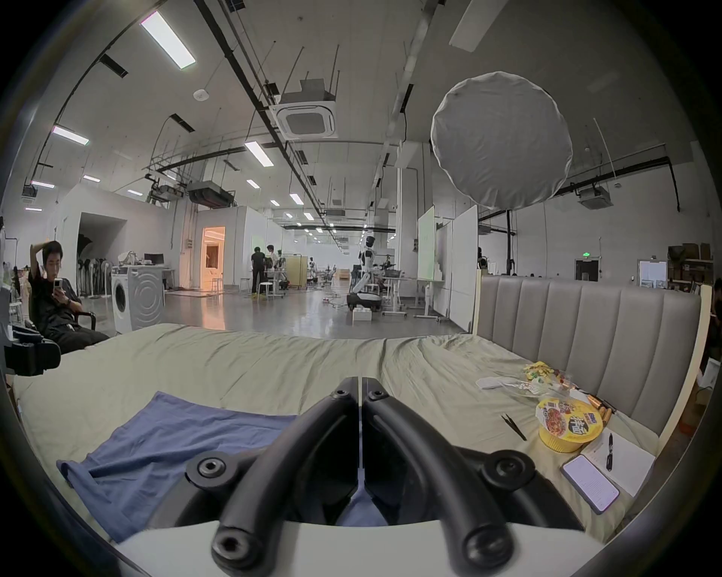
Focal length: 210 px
camera proximity the spot at <435, 171> vs the spot at <249, 398> ... The spot at <249, 398>
camera proximity the spot at <394, 322> vs the spot at <373, 269> ... The spot at <394, 322>
camera proximity the spot at <389, 126> vs the spot at <466, 414> ... The spot at <466, 414>
the spot at <301, 237> camera depth ... 25.1 feet
point-to-point distance the spot at <394, 322>–the spot at <301, 237> ... 18.3 feet
